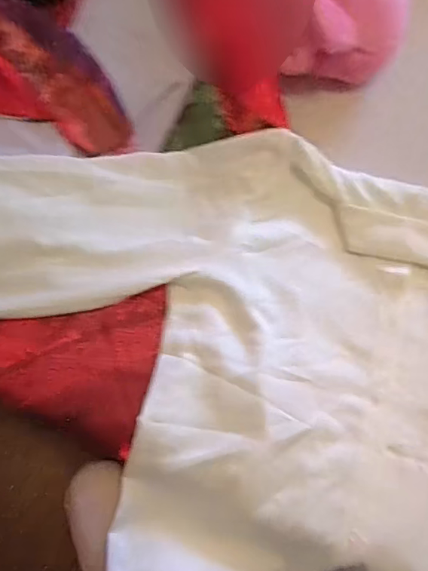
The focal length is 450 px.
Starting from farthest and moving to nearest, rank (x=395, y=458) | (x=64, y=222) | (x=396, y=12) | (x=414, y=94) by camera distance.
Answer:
(x=414, y=94), (x=396, y=12), (x=64, y=222), (x=395, y=458)

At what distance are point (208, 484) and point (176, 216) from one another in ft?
0.97

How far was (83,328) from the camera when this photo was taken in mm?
502

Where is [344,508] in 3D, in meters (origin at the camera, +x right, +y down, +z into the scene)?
(0.137, 0.235, 0.424)

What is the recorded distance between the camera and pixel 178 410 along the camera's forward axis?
0.43 meters

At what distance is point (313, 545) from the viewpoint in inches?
16.17

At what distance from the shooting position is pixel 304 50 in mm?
568

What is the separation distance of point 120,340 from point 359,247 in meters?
0.29

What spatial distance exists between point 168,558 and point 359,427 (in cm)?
24.1

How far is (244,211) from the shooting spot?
54.1cm

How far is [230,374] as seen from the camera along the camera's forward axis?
45.6 cm

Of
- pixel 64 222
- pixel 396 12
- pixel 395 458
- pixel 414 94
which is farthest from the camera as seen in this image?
pixel 414 94

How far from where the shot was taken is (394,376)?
0.48 meters

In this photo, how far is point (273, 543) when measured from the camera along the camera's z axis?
1.361 feet

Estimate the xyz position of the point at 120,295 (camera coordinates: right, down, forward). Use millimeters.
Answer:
(-105, 22, 526)

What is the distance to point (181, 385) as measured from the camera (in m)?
0.45

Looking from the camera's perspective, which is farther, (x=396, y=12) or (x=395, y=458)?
(x=396, y=12)

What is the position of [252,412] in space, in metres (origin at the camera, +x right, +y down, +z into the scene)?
(0.039, 0.134, 0.439)

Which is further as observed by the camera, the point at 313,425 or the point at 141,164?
the point at 141,164

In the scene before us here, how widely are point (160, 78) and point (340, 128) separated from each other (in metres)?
0.23

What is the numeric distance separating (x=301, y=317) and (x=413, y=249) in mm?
159

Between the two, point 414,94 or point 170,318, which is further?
point 414,94

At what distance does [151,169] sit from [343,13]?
0.807ft
